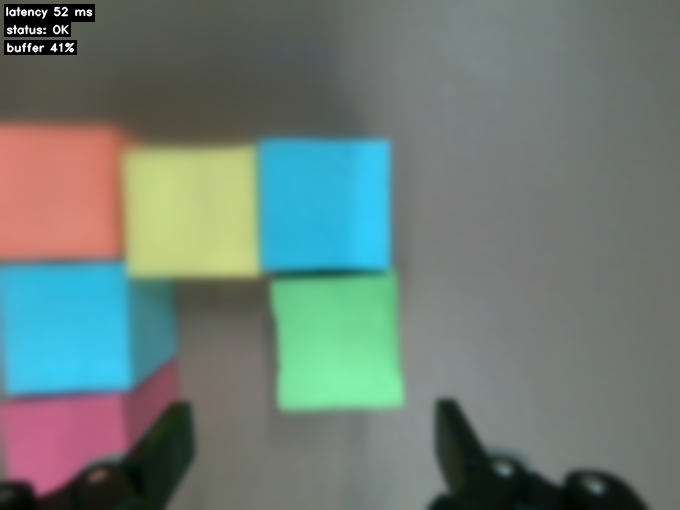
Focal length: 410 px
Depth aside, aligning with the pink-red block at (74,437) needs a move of 11.3 cm to the left and 2.7 cm down.
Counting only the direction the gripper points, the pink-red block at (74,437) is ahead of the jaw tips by 2.3 cm.
